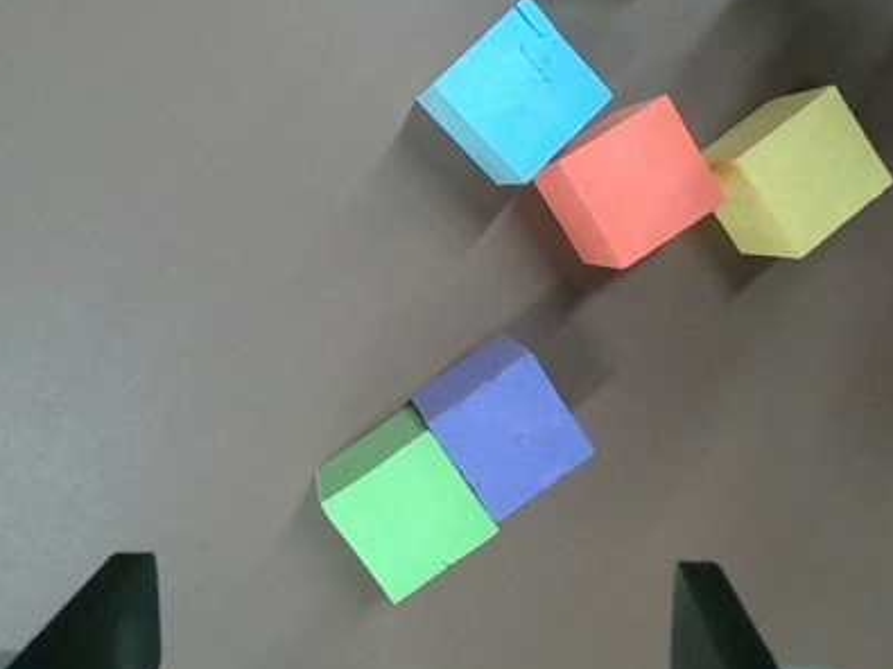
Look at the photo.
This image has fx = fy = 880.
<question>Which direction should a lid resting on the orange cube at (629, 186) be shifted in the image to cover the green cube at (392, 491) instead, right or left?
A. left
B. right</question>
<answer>A</answer>
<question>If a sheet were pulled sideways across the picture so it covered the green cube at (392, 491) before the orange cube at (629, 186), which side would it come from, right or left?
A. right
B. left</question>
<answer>B</answer>
